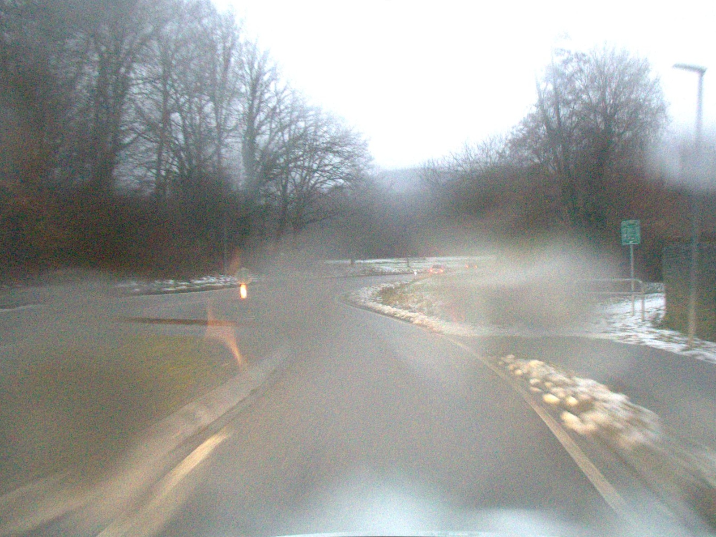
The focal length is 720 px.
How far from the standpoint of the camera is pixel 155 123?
43842 millimetres

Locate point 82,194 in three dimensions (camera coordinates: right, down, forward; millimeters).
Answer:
(-14736, -3786, 39230)

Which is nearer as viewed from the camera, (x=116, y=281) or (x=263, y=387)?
(x=263, y=387)

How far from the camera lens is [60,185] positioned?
38175 millimetres

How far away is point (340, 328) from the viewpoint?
18432 mm

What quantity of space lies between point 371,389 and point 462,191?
1588 inches

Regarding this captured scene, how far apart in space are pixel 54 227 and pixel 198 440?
100 feet

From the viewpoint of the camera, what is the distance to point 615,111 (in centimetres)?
3685

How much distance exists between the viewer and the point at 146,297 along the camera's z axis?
29861mm

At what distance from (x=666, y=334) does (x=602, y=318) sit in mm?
4741

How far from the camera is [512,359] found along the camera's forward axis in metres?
12.7

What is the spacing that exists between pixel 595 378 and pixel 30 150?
2800 centimetres

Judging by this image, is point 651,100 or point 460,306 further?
point 651,100

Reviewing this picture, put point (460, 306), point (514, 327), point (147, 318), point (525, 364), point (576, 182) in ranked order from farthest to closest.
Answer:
point (576, 182), point (460, 306), point (514, 327), point (147, 318), point (525, 364)

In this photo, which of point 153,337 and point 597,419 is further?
point 153,337

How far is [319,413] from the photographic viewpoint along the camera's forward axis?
25.2 feet

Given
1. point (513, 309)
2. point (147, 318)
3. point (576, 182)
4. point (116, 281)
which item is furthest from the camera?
point (116, 281)

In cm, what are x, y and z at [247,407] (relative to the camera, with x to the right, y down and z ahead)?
(-119, 144, 791)

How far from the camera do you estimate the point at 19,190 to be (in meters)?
31.3

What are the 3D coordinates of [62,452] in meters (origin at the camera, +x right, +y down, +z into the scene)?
(-2.20, 1.31, 5.48)

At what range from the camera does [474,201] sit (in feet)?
189

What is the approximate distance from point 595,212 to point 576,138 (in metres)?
4.34

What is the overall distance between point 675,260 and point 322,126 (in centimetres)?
5775
